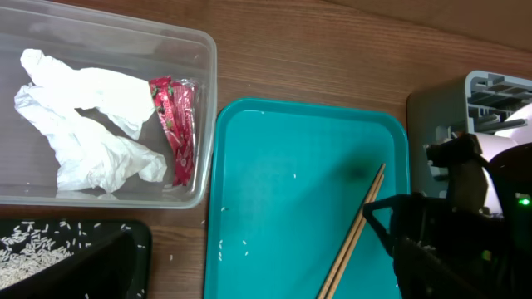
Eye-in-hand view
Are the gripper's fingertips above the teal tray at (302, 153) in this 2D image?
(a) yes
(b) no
b
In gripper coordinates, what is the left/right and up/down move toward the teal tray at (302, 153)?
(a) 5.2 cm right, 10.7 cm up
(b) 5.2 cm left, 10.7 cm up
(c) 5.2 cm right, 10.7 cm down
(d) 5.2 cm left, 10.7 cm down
c
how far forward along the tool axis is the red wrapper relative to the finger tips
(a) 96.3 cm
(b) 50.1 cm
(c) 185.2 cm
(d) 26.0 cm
d
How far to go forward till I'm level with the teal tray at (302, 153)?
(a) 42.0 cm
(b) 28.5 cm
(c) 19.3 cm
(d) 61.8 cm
b
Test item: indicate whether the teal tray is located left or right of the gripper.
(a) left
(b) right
b
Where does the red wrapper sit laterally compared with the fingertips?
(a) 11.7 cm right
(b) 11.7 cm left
b
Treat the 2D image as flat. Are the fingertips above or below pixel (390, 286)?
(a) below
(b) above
b
